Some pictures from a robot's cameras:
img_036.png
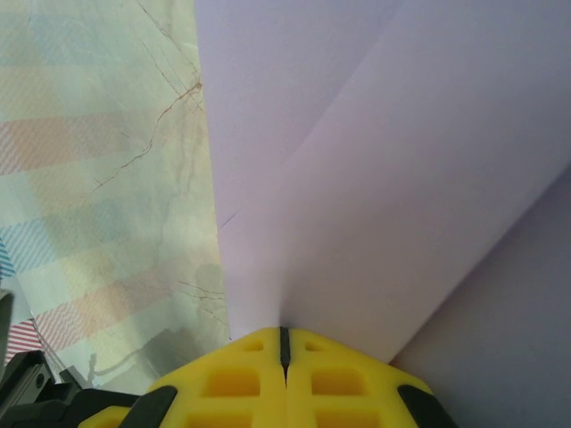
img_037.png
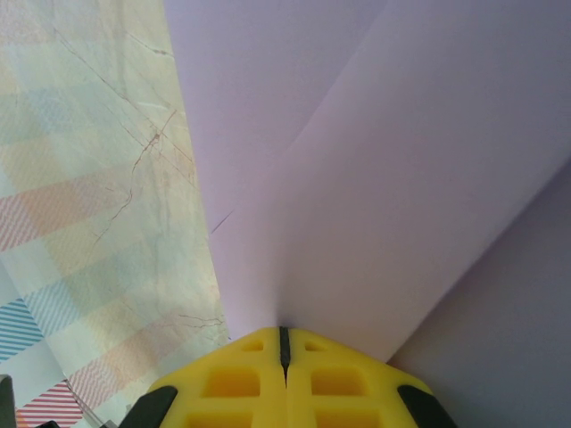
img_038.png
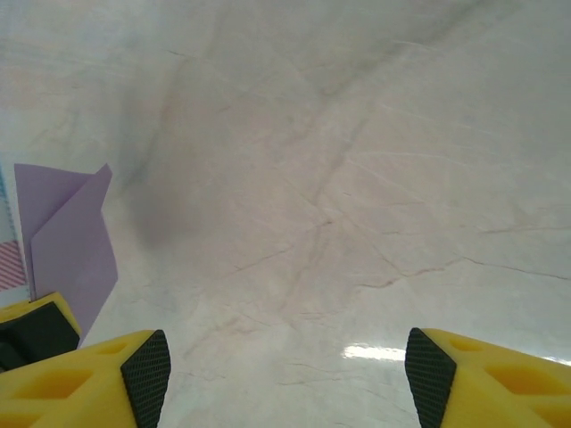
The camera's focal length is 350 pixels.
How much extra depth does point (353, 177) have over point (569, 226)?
about 6.0 cm
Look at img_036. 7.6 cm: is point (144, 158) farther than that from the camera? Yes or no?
yes
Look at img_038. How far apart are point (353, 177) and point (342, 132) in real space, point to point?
about 2.9 cm
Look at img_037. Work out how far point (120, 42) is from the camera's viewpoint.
about 9.2 cm
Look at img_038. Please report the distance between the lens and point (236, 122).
about 26.9 cm
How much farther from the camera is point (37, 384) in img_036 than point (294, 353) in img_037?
7.6 cm
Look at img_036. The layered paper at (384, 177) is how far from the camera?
about 6.2 cm
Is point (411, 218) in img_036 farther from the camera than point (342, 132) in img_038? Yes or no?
no
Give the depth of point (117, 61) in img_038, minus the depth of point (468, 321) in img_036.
29.0 cm
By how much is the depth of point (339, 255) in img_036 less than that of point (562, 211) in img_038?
8.5 cm
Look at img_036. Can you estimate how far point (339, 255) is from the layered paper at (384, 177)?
about 2.1 cm
